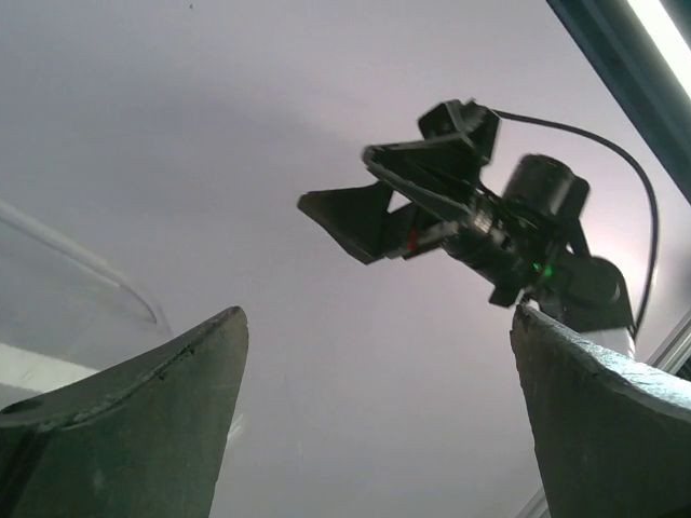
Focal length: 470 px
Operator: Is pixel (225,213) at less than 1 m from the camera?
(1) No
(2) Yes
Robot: (2) Yes
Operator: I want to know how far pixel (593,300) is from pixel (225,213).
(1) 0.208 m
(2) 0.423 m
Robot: (2) 0.423 m
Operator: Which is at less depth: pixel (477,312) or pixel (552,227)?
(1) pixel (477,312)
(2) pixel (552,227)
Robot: (2) pixel (552,227)
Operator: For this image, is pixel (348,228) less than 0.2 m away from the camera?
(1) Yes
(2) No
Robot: (2) No
